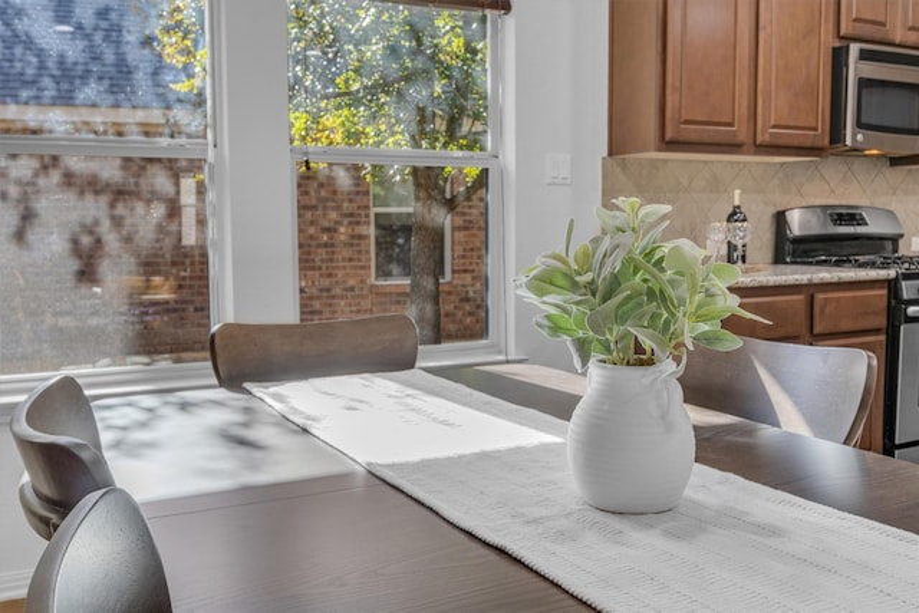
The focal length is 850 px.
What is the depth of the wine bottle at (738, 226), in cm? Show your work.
Edge pixels: (737, 188), (737, 265)
True span ≈ 32.5 cm
Span in the image = 265 − 188 = 77 px
Depth = focal length × true span / span in the image = 850 × 32.5 / 77 = 358.8 cm
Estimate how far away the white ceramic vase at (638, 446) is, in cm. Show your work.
Edge pixels: (631, 366), (631, 514)
True span ≈ 15.0 cm
Span in the image = 514 − 366 = 148 px
Depth = focal length × true span / span in the image = 850 × 15.0 / 148 = 86.1 cm
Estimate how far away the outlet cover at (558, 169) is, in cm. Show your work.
Edge pixels: (558, 153), (558, 185)
True span ≈ 12.0 cm
Span in the image = 185 − 153 = 32 px
Depth = focal length × true span / span in the image = 850 × 12.0 / 32 = 318.8 cm
